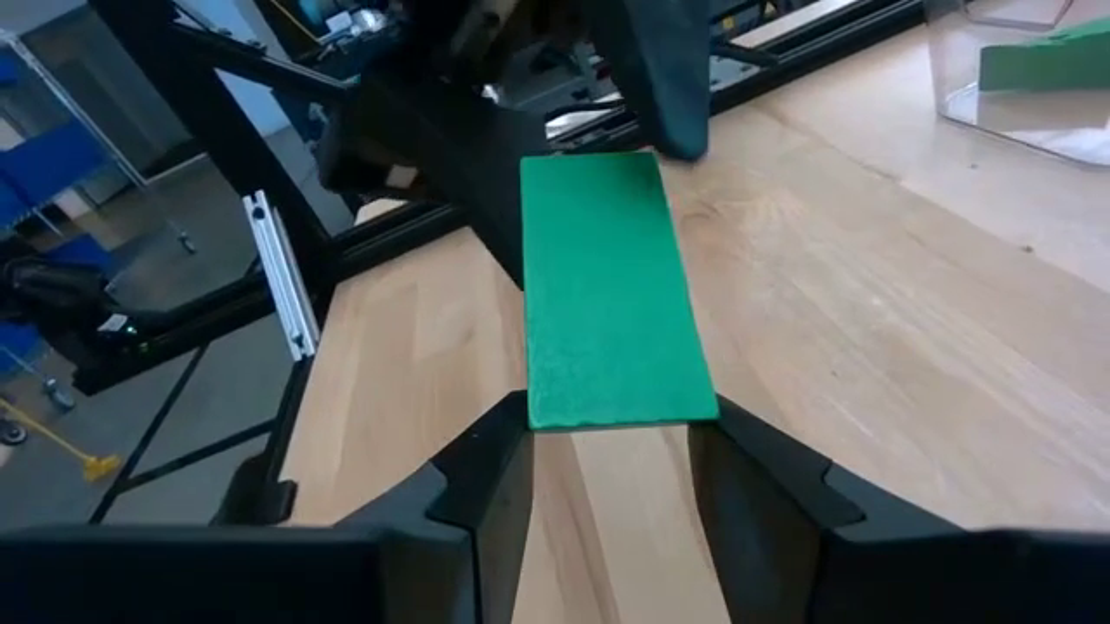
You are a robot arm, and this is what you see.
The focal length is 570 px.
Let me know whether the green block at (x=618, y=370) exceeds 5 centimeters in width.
no
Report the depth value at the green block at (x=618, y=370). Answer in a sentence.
From where the picture was taken, the green block at (x=618, y=370) is about 9.3 centimeters away.
